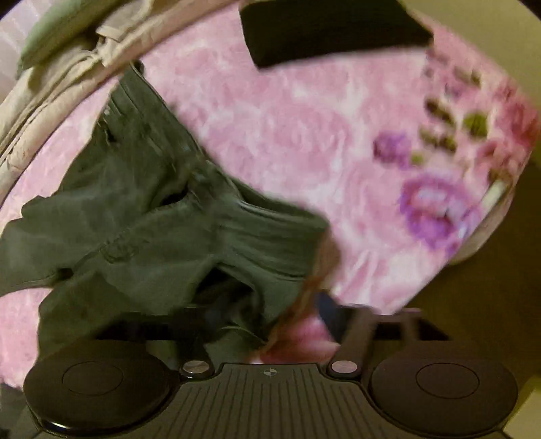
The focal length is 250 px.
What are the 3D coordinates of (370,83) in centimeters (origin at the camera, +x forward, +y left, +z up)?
(28.3, -14.7, 21.4)

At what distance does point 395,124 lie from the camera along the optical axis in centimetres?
25.4

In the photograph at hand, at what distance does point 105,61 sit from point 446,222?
29.42 inches

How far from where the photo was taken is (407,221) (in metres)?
0.22

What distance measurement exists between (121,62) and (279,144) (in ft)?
1.71

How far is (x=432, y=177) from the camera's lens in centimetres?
22.2

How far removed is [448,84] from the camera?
0.834ft

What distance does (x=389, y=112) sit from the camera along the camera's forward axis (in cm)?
26.2

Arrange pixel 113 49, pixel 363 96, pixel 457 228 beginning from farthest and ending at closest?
pixel 113 49
pixel 363 96
pixel 457 228

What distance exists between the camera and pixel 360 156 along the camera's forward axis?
0.25 metres

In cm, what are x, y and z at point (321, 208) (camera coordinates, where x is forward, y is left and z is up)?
(24.0, -5.4, 2.5)

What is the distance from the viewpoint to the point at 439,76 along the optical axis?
0.857 feet

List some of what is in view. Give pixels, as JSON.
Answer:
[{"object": "pink blanket", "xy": [304, 134]}]

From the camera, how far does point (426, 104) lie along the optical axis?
25.3 centimetres

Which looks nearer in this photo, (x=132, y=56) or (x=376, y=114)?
(x=376, y=114)

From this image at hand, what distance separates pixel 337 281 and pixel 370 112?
0.22m

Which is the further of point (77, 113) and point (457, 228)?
point (77, 113)

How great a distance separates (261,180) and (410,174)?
164mm
